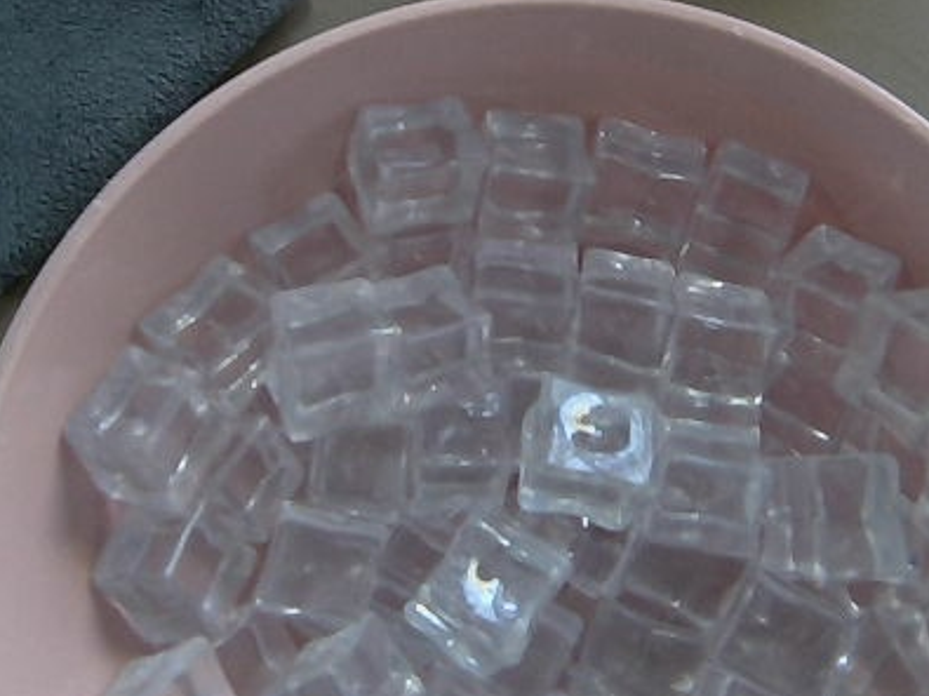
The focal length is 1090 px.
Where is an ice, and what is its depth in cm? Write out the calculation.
Position in the image: (417, 156)
Edge pixels: (348, 173), (486, 158)
Apparent size = √((486 - 348)² + (173 - 158)²) = 139 px
Real size ≈ 3.0 cm
Distance from the camera = focal length · real size / apparent size = 1090 · 3.0 / 139 = 23.5 cm
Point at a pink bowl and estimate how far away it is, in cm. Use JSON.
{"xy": [29, 650], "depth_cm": 18.9}
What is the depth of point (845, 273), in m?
0.224
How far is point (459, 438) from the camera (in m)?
0.228
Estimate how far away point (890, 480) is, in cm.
21.2
